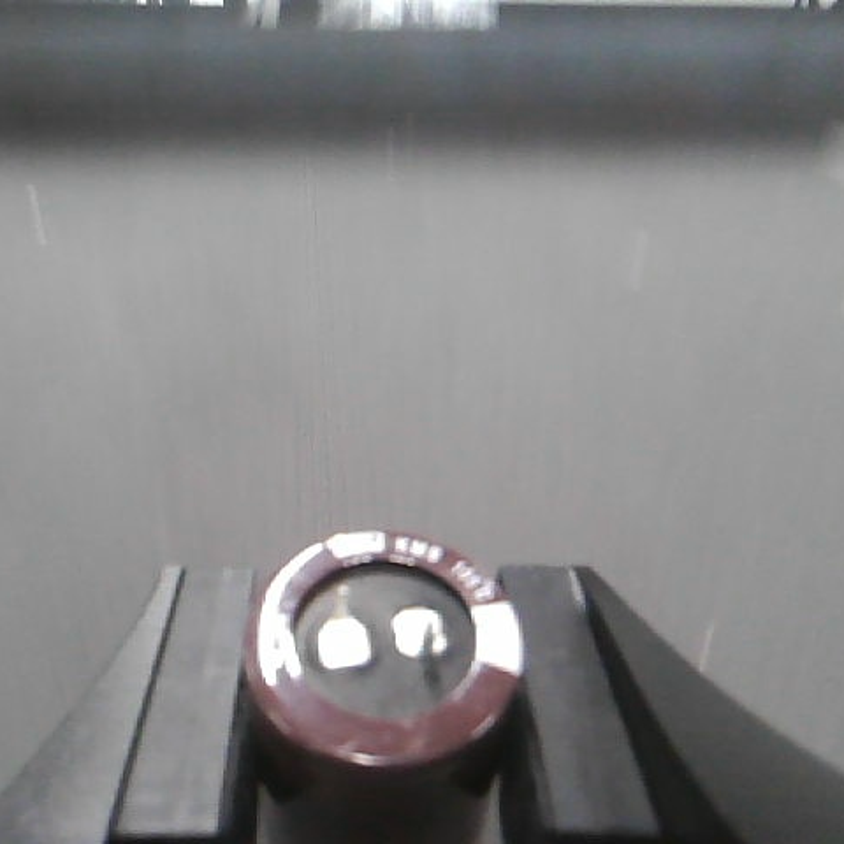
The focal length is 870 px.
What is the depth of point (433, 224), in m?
0.445
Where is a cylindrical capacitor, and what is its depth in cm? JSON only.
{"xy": [382, 658], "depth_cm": 9.3}
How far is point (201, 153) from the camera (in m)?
0.509
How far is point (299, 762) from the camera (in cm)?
8.6
